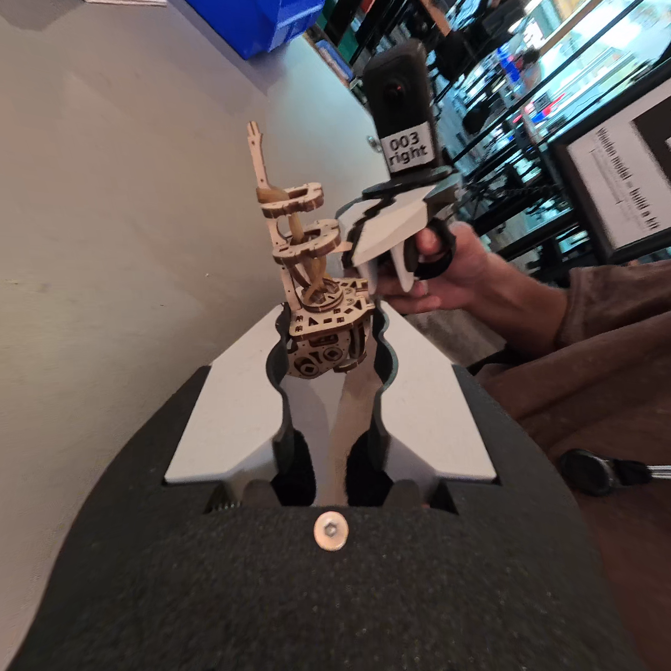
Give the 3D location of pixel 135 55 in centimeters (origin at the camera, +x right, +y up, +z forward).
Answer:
(-16.2, 22.7, 22.8)

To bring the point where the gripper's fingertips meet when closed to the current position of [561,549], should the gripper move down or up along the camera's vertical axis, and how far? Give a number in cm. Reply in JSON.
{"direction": "down", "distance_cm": 5.3}

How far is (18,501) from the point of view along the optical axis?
0.366ft

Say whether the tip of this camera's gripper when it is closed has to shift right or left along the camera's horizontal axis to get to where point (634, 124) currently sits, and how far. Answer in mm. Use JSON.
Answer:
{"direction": "right", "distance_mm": 425}

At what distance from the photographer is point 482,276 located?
26.1 cm

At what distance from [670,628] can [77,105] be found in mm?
456

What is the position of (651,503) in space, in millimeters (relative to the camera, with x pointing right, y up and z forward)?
(200, -106, 177)

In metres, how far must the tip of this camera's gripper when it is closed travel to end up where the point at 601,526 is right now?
0.228

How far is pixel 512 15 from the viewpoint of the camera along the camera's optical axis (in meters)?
2.437

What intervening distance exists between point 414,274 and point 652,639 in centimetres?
23.9

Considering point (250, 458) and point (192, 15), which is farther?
point (192, 15)

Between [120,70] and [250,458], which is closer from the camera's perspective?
[250,458]

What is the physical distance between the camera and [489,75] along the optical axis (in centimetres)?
476.4

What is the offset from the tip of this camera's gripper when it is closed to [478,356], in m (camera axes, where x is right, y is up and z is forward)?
(0.990, -0.161, 1.800)

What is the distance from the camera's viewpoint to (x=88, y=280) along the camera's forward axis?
153mm

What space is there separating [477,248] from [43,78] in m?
0.319

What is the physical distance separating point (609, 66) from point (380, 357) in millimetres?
6415

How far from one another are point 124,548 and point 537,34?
22.545ft

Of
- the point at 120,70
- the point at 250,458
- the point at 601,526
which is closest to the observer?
the point at 250,458

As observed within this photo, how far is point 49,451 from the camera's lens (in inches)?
4.80

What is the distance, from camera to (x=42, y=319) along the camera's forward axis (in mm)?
136

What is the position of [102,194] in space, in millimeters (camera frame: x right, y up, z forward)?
(-144, 87, 174)

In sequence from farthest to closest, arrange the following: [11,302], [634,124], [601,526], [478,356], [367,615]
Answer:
[478,356]
[634,124]
[601,526]
[11,302]
[367,615]

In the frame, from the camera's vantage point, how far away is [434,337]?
1610 mm

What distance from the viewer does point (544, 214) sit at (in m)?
4.716

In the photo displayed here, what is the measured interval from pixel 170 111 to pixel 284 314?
0.764 ft

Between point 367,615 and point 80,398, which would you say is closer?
point 367,615
